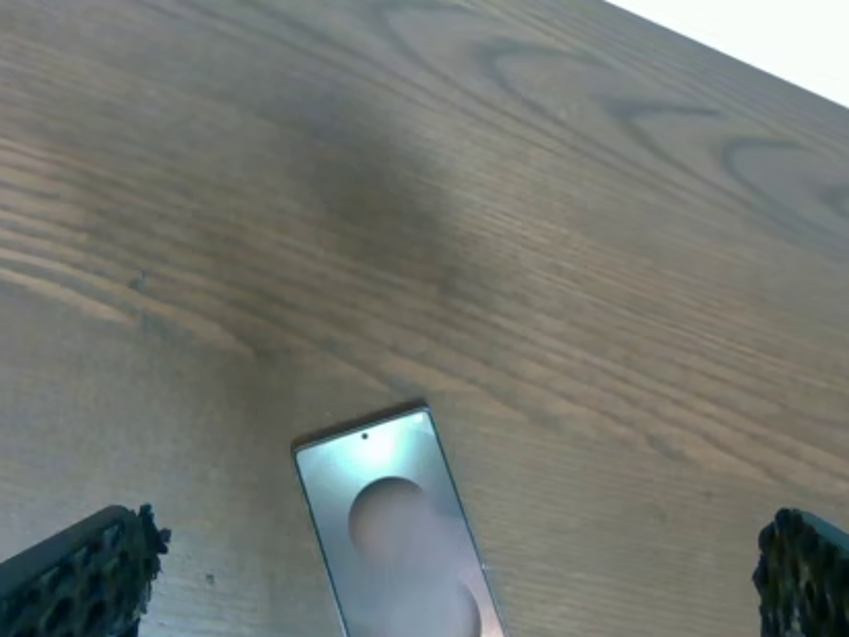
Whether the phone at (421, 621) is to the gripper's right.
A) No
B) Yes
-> A
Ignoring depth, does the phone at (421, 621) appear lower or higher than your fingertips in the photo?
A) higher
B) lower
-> B
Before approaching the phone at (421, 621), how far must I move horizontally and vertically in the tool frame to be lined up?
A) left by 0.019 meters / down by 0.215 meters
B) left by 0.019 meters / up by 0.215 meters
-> A
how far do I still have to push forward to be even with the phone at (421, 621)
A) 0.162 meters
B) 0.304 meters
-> A
